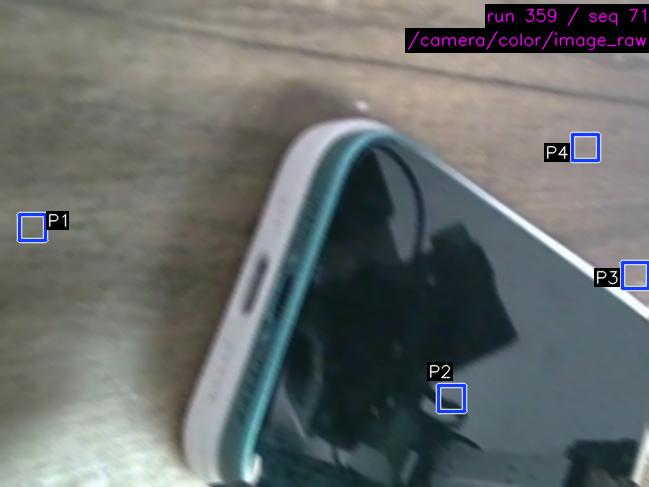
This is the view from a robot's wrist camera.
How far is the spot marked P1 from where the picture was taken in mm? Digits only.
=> 113
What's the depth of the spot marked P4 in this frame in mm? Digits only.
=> 192
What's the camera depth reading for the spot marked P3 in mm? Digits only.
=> 214
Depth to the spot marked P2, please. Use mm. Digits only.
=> 145
